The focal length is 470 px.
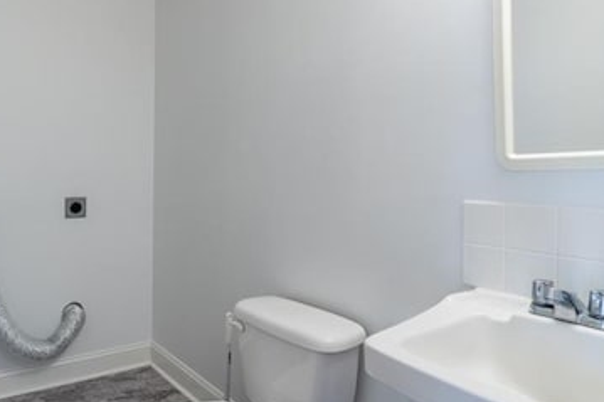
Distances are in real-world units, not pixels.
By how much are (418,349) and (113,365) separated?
211 cm

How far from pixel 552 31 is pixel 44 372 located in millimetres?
2611

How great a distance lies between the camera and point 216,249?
2222mm

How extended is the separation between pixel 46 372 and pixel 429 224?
213cm

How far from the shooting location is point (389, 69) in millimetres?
1491

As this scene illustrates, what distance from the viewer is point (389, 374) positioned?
1001 millimetres

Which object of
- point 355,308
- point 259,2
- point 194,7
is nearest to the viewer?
point 355,308

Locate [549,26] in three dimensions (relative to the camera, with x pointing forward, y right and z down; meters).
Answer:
(1.21, 0.57, -0.41)

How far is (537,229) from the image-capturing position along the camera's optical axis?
3.99ft

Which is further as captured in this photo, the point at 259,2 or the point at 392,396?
the point at 259,2

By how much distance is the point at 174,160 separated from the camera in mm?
2510

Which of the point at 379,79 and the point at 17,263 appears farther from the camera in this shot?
the point at 17,263

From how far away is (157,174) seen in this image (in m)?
2.68

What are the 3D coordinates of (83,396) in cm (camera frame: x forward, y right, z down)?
(231, -114, 102)

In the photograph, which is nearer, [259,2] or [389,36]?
[389,36]

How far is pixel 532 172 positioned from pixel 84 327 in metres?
2.28

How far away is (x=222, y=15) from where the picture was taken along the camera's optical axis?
212 centimetres

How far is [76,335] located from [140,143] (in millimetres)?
1134

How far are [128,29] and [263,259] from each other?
63.3 inches

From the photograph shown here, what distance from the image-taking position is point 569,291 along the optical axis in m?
1.17

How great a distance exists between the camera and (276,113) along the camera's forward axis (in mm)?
1867

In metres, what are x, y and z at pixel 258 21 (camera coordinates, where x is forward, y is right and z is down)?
(1.93, -0.19, -0.75)

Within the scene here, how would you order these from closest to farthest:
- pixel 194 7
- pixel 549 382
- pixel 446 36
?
1. pixel 549 382
2. pixel 446 36
3. pixel 194 7
